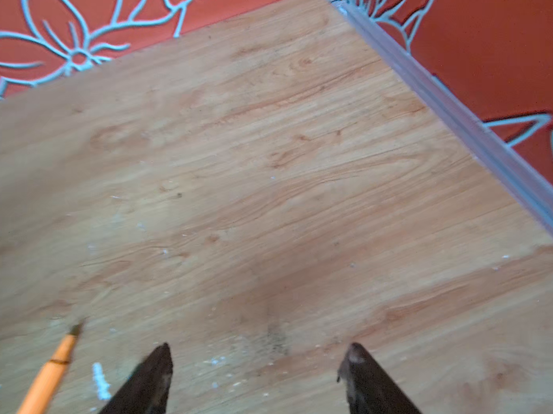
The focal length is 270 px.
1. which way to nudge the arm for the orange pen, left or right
left
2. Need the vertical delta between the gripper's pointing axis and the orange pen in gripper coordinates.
4.8 inches down
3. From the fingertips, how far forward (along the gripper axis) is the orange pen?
about 2.2 inches
